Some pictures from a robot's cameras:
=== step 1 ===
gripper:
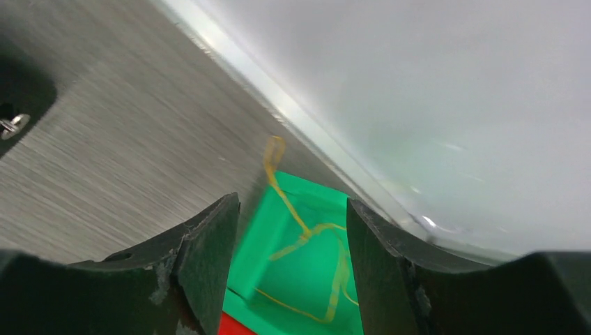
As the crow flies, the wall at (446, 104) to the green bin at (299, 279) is 20.9 centimetres.
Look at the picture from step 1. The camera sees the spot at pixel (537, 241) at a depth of 28.7 centimetres.
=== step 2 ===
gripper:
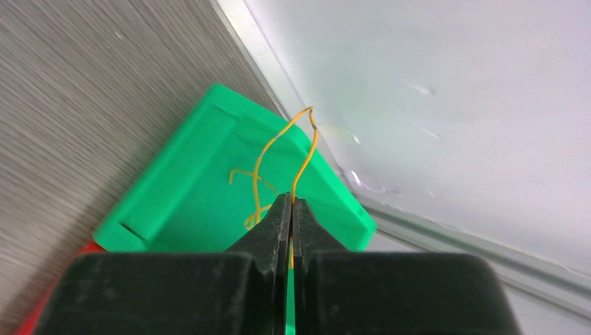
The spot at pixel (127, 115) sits 19.3 centimetres from the camera.
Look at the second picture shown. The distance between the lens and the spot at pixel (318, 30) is 22.2 centimetres.
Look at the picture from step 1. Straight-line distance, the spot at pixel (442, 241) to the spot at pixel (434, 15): 33.6 centimetres.
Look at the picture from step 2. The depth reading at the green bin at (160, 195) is 17.8 centimetres.
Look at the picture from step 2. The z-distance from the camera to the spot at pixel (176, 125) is 21.5 centimetres.
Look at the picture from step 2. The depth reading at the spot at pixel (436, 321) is 3.0 centimetres.
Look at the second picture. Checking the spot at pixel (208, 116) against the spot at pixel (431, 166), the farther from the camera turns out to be the spot at pixel (431, 166).
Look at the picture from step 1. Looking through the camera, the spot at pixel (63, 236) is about 21.7 centimetres away.
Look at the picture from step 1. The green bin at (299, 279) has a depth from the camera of 30.3 centimetres.
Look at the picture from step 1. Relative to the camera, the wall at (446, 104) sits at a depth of 20.9 centimetres.
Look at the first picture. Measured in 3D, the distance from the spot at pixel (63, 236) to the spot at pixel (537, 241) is 40.8 centimetres.
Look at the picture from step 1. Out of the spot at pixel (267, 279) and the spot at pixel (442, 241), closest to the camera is the spot at pixel (267, 279).
